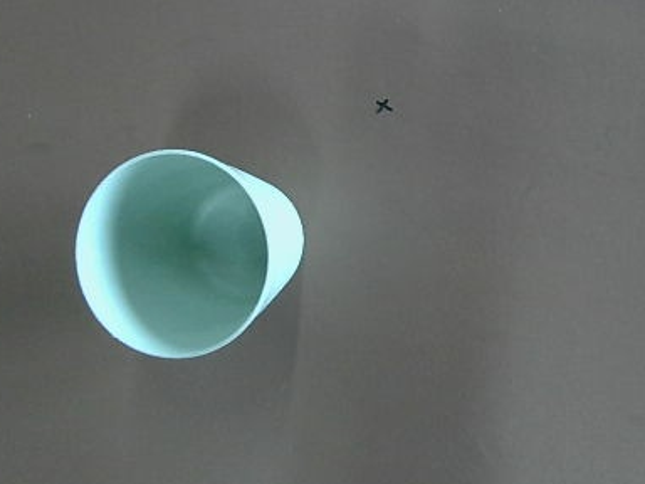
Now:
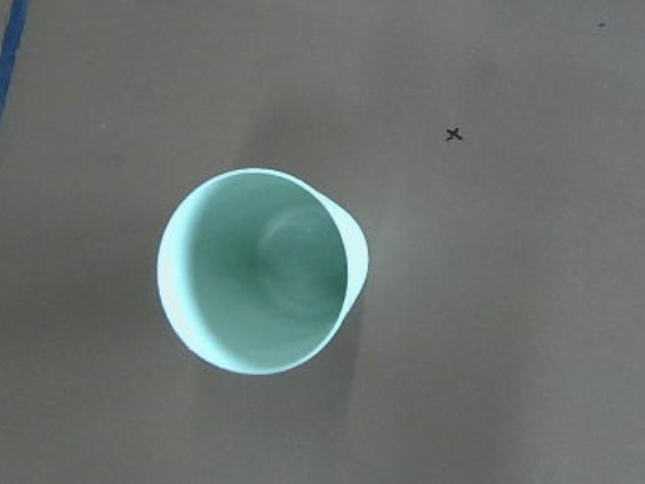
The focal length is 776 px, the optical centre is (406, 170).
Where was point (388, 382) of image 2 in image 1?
[330, 359]
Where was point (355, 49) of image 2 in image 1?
[279, 24]
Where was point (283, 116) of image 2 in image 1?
[210, 97]
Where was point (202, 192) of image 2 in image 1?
[119, 175]
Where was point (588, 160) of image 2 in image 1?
[519, 125]
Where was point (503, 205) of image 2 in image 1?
[436, 175]
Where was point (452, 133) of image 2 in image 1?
[382, 105]
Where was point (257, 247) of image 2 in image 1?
[191, 231]
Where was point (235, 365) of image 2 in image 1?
[160, 350]
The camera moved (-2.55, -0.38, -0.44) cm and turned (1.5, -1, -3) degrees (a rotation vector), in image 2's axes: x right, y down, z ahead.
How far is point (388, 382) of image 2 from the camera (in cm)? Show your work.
In image 1: (330, 359)
Lens distortion: small
With the camera's turn undone = (330, 359) rotated by (-1.5, 1, 3) degrees = (333, 376)
Shift in x = 333 - 388 = -55 px
Pixels from centre = 333 - 406 = -73 px
Depth = (focal length · move right - pixels from centre · move ahead) / shift = (776 · (-2.55) - (-73) · (-0.44)) / (-55) = (-1978.8 - 32.12) / (-55) = -2010.92 / (-55) = 36.6 cm
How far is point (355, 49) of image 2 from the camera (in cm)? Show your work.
In image 1: (279, 24)
Lens distortion: small
With the camera's turn undone = (279, 24) rotated by (-1.5, 1, 3) degrees = (301, 39)
Shift in x = 301 - 355 = -54 px
Pixels from centre = 301 - 406 = -105 px
Depth = (focal length · move right - pixels from centre · move ahead) / shift = (776 · (-2.55) - (-105) · (-0.44)) / (-54) = (-1978.8 - 46.2) / (-54) = -2025 / (-54) = 37.5 cm
